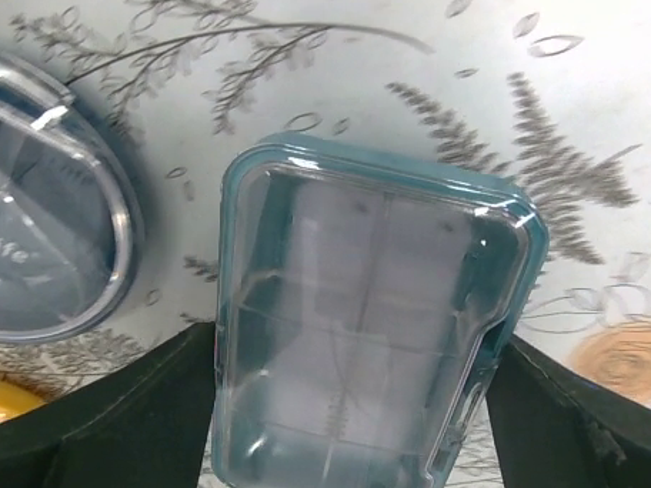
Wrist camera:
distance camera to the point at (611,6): 11.9 cm
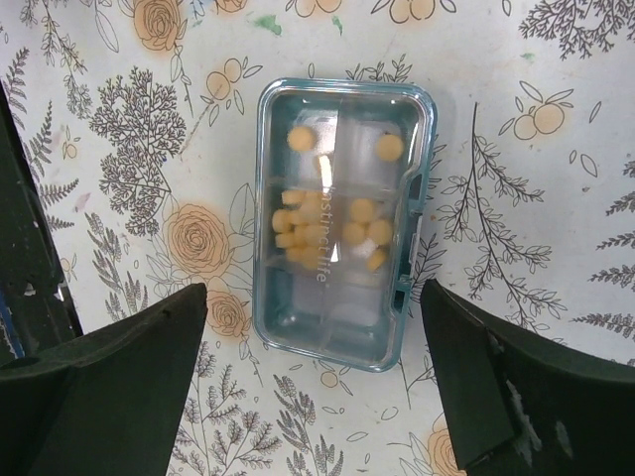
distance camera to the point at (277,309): 18.1 cm
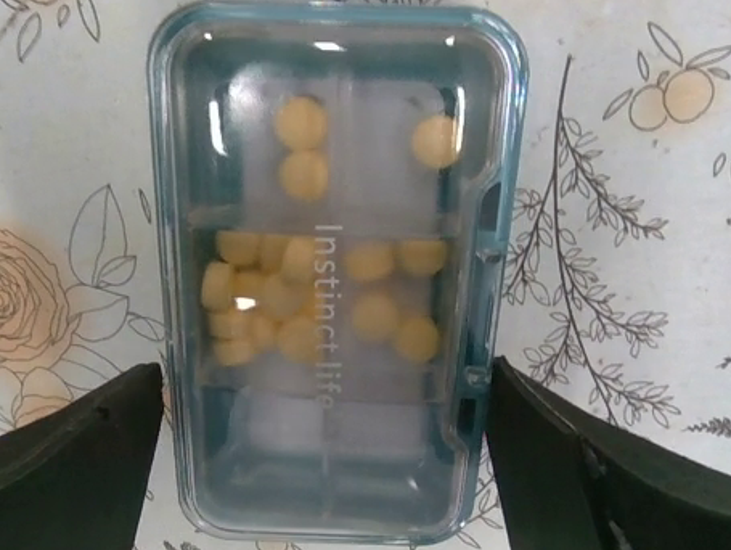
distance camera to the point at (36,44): 13.2 cm
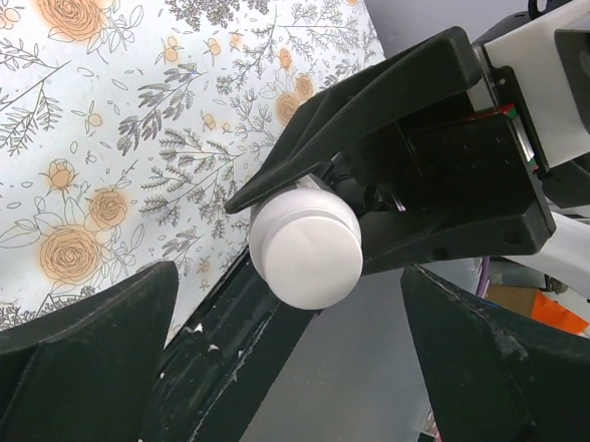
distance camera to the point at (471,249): 17.8 cm
